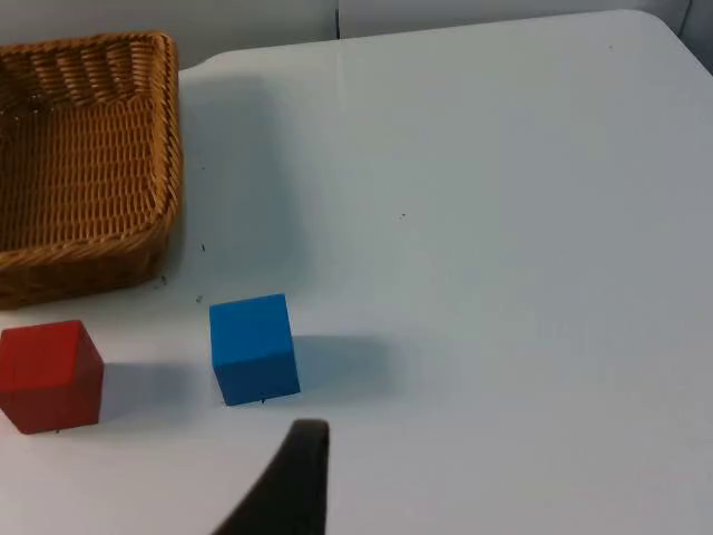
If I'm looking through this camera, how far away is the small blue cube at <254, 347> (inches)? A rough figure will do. Its depth is about 17 inches.
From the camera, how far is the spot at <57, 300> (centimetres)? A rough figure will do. The depth is 52 centimetres.
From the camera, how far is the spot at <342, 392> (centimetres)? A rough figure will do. The spot at <342, 392> sits about 46 centimetres away.
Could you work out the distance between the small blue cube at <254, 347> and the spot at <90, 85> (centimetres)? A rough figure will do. Around 38 centimetres.
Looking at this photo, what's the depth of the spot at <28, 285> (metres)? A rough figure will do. It's about 0.48 metres away.
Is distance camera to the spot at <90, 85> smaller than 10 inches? No.
